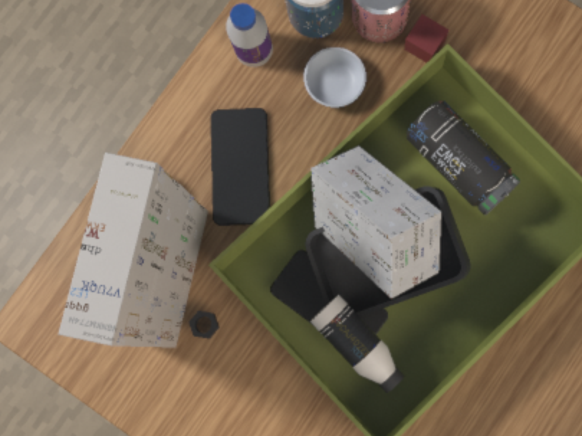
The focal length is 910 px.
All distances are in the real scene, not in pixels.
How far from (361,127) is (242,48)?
180mm

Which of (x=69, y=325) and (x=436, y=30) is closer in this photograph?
(x=69, y=325)

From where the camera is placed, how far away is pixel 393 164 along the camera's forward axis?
1.177 m

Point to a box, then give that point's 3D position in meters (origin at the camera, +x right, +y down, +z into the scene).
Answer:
(377, 220), at (0.095, 0.003, 1.005)

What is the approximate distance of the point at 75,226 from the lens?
47.15 inches

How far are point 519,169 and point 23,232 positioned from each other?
1264 mm

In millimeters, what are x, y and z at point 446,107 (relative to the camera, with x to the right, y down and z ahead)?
(193, -137, 1124)

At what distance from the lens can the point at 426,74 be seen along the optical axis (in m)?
1.144

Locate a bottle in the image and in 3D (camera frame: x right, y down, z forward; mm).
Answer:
[357,344], at (77, 148, 1071)

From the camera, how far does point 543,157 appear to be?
3.706 feet

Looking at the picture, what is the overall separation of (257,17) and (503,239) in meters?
0.415

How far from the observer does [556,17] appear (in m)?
1.192

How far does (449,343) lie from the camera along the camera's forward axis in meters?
1.139

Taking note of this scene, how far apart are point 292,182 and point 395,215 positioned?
21.4cm

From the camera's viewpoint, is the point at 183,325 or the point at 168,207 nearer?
the point at 168,207

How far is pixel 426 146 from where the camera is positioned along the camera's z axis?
1.122 m

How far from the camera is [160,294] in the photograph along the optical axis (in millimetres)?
1017

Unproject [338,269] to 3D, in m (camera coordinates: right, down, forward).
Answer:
(0.059, 0.064, 1.140)
